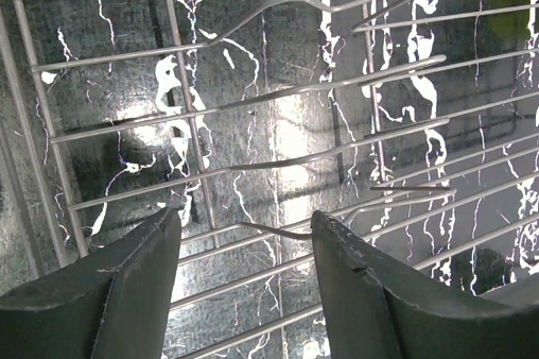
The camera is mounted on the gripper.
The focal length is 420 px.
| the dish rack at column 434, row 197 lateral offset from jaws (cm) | right: 13 |
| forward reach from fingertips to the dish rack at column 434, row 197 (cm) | 10 |
